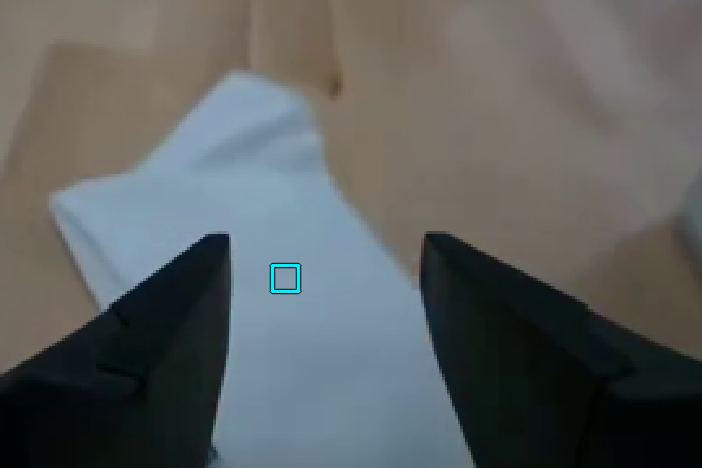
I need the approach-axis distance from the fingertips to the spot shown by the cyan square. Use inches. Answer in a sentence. The gripper's remaining advance to be level with the spot shown by the cyan square is 3.0 inches.
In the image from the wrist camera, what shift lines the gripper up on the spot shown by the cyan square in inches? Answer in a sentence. Getting the TCP in line with the spot shown by the cyan square takes 0.2 inches left and 2.1 inches down.
